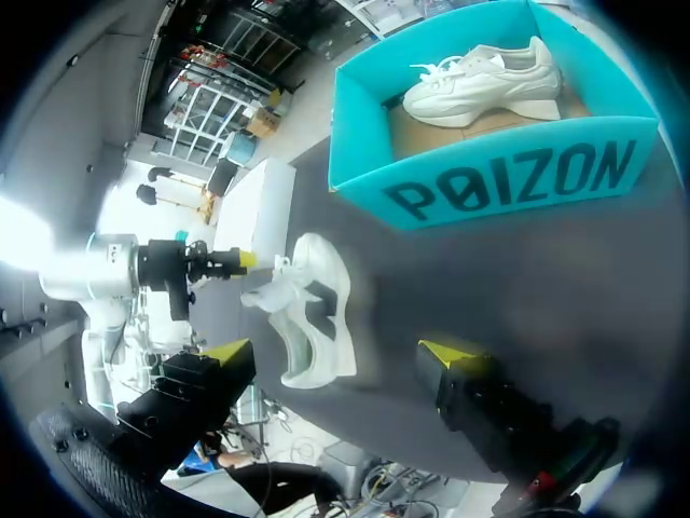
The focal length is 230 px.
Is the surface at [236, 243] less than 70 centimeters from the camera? yes
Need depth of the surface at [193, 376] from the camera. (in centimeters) roughly 6.2 centimeters
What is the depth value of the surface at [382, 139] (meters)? roughly 0.360 meters
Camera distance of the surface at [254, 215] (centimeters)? roughly 53.4 centimeters
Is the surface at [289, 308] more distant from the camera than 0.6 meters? no
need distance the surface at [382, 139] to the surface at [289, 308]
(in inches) roughly 13.0 inches
